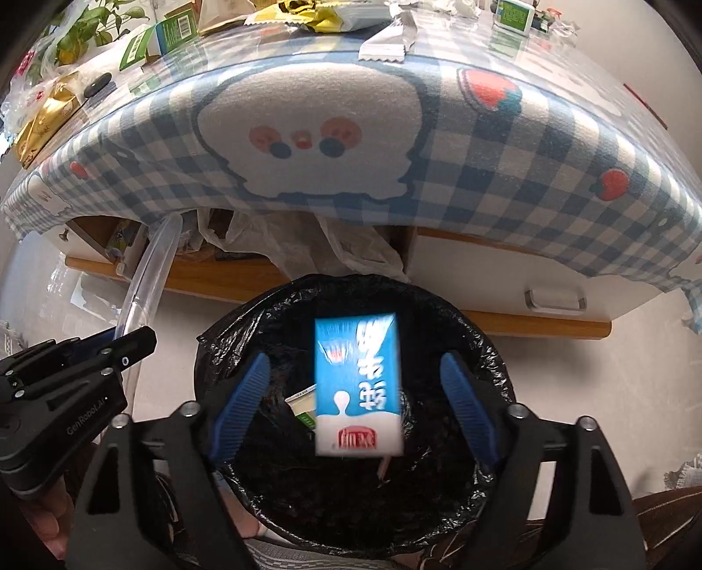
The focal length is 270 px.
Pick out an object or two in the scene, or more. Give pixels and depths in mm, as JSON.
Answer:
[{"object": "blue checked cloth", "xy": [482, 184], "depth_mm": 108}, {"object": "bin", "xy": [478, 337], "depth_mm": 235}]

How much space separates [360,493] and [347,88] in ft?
1.23

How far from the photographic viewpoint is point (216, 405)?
0.07 metres

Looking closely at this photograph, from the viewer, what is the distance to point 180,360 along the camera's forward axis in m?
0.49

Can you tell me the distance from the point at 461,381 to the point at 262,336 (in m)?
0.20

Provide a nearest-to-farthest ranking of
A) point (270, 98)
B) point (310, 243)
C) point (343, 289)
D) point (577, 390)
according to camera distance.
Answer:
point (270, 98), point (343, 289), point (310, 243), point (577, 390)

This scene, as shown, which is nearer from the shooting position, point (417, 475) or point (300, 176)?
point (300, 176)

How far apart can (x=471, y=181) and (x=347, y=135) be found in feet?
0.19

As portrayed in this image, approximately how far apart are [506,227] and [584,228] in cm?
5.2

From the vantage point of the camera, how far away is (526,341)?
1.609ft

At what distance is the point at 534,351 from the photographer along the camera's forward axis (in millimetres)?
481

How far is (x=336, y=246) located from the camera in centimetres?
27.3

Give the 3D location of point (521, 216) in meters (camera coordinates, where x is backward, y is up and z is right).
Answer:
(-0.121, 0.036, 0.086)

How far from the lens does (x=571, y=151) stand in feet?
0.25

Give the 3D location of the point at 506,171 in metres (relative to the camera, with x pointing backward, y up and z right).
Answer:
(-0.097, 0.050, 0.064)

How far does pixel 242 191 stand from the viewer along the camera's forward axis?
13.8cm

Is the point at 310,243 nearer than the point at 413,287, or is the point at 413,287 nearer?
the point at 413,287

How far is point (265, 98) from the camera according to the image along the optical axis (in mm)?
83
